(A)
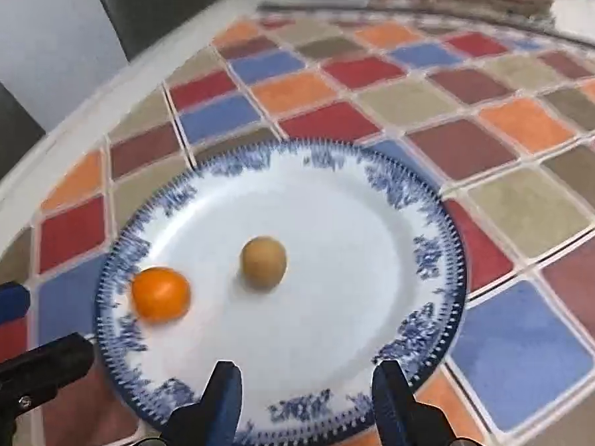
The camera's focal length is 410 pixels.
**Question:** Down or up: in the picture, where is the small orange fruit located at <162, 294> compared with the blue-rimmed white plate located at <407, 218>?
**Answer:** Down.

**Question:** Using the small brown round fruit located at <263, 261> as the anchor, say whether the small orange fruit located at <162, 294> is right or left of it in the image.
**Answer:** Left.

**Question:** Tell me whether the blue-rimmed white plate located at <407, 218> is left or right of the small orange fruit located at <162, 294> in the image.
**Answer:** Right.

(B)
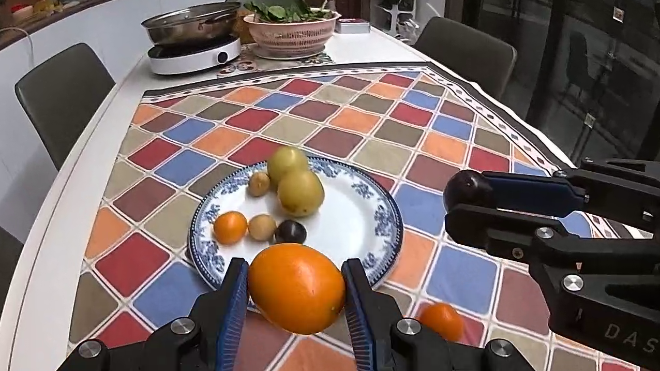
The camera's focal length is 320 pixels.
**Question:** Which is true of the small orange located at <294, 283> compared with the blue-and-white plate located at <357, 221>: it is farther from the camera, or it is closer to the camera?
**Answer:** Closer.

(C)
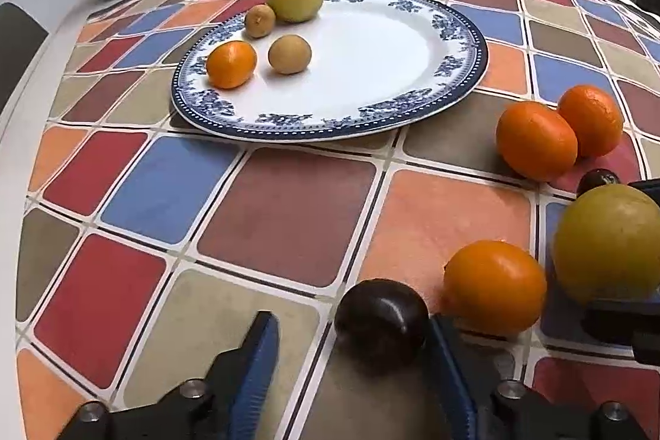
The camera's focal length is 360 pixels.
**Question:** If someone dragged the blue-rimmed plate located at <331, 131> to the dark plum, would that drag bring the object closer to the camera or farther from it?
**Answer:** Closer.

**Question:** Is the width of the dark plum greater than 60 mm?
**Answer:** Nope.

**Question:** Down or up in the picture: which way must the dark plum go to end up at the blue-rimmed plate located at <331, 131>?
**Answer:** Up.

